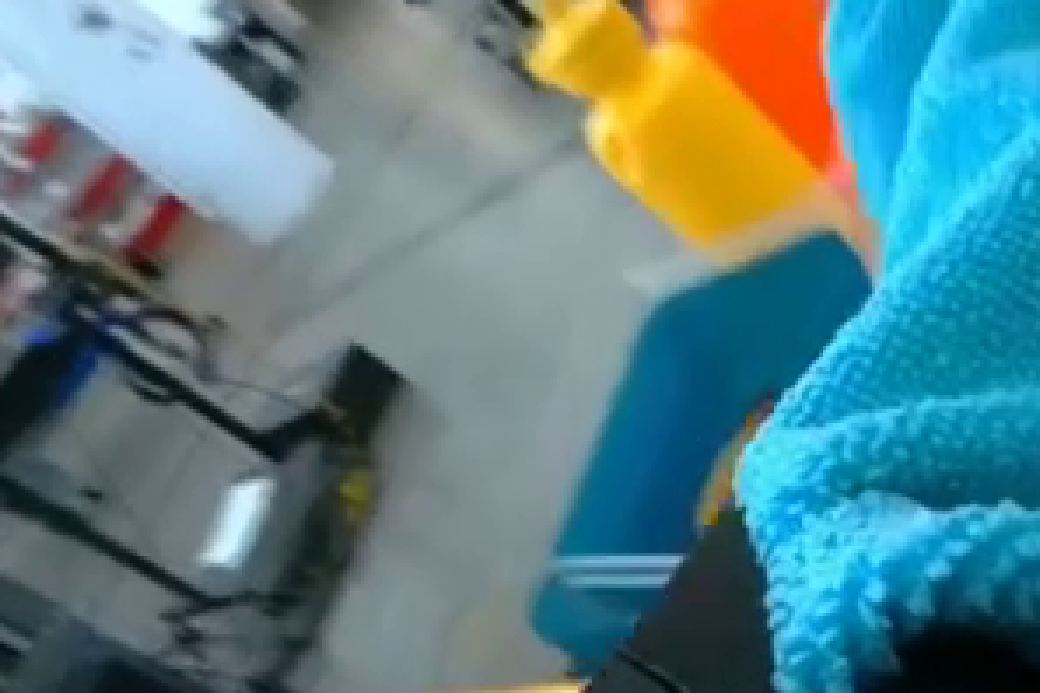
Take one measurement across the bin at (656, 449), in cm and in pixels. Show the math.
True span ≈ 20.1 cm
Opposite edges: (534, 626), (800, 240)
Span in pixels = sqrt((800 - 534)^2 + (626 - 240)^2) = 469 px
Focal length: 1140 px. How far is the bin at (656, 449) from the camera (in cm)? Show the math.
Distance = focal length * true span / span in pixels = 1140 * 20.1 / 469 = 48.9 cm
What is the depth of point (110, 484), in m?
3.810
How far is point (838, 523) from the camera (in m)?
0.089
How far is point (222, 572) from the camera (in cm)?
327.7
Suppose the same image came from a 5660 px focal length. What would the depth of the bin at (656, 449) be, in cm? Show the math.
Distance = focal length * true span / span in pixels = 5660 * 20.1 / 469 = 242.6 cm
